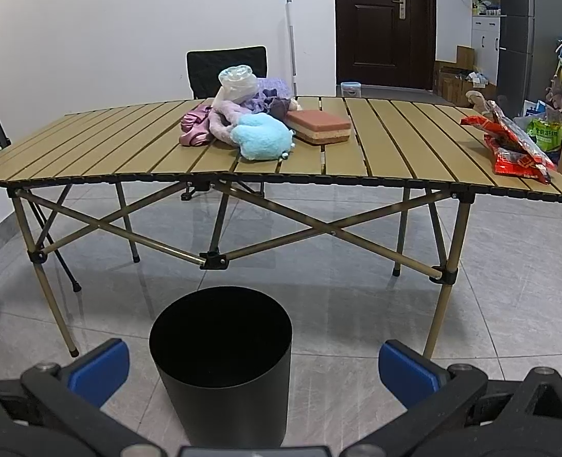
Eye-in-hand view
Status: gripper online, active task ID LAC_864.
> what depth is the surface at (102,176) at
About 51.7 cm
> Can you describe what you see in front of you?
I see a slatted folding table holding a pile of soft pastel-coloured items, a brick-like block and red packaging, with a black bin on the tiled floor in front of it.
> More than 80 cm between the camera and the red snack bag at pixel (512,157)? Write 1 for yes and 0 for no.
0
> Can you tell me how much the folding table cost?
No, I can't tell its price from the picture.
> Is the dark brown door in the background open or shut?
The dark brown door is shut.
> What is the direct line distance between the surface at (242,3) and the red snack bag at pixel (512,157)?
About 184.5 cm
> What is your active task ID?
LAC_864
